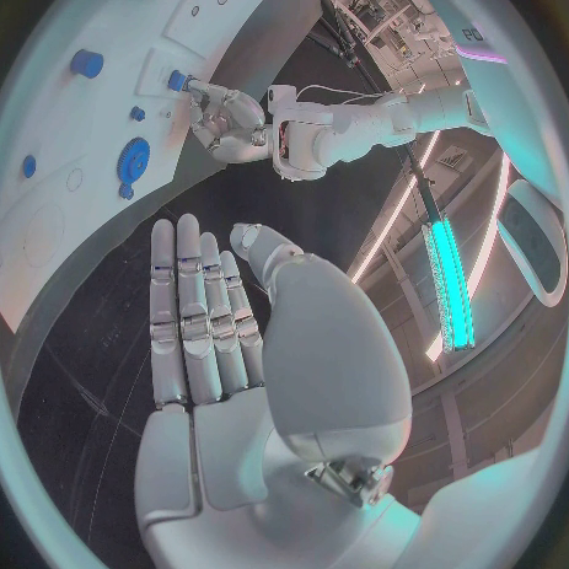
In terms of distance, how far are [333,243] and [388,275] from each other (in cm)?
176.6

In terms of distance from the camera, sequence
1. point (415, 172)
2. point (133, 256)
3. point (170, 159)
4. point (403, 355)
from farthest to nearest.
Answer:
point (403, 355) → point (133, 256) → point (415, 172) → point (170, 159)

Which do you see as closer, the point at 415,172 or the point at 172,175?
the point at 172,175

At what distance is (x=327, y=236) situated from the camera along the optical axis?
1.108m

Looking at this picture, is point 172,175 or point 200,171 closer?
point 172,175

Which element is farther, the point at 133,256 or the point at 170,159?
the point at 133,256

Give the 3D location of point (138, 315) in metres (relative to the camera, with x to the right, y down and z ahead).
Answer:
(-0.669, 0.111, 0.576)

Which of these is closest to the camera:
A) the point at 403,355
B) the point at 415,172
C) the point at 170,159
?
the point at 170,159

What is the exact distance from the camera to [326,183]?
960 millimetres

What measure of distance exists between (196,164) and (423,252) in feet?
9.007

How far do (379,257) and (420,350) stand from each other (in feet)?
4.844

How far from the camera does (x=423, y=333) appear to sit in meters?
1.369

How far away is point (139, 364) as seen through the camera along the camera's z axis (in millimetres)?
522

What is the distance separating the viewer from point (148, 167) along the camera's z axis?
21.1 centimetres

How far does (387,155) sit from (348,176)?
384 millimetres

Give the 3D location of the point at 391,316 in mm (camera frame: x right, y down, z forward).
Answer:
(1546, 364, 2098)

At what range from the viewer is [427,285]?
1.731m

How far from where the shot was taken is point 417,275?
6.142 ft

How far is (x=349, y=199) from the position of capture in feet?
3.361

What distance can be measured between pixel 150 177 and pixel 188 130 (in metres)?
0.116

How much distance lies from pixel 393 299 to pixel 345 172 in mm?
1781

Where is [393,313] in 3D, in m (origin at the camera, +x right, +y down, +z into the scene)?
(1.571, 0.334, 2.073)

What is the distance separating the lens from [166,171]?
27.9 centimetres
